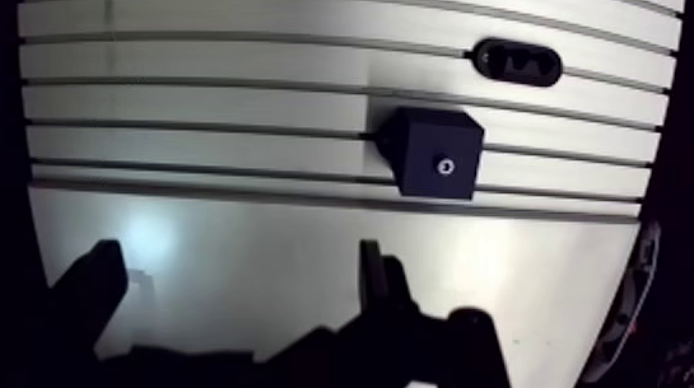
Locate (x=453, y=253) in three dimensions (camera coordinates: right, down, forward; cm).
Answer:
(12.9, 7.2, 57.7)

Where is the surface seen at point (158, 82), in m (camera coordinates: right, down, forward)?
(-0.203, -0.122, 0.491)

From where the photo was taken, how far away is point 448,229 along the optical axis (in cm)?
56.4

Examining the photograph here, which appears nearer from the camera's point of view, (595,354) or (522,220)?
(522,220)

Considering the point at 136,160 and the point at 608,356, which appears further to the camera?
the point at 608,356

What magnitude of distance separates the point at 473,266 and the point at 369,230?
0.462 ft

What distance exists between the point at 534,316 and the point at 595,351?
16.8cm

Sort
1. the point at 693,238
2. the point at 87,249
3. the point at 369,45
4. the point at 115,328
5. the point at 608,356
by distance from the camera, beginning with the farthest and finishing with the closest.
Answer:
1. the point at 693,238
2. the point at 608,356
3. the point at 115,328
4. the point at 87,249
5. the point at 369,45

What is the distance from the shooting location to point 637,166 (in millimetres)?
555

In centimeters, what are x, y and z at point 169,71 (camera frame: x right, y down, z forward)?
(-18.7, -13.0, 48.2)

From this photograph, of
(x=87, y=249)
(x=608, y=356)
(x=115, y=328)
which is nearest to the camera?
(x=87, y=249)

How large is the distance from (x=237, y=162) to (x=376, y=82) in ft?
0.568

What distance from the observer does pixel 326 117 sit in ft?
1.679

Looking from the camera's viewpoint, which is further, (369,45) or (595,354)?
(595,354)

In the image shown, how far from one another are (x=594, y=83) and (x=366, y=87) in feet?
0.882

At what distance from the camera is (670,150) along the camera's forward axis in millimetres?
1591

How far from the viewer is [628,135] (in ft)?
1.751

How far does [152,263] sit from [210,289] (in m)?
0.079

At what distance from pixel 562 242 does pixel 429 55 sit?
0.291m

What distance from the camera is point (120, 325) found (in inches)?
23.59

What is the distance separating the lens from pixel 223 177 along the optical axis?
0.534 meters

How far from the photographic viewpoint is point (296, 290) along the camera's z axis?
58.7 cm

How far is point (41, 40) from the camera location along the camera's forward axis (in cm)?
46.0
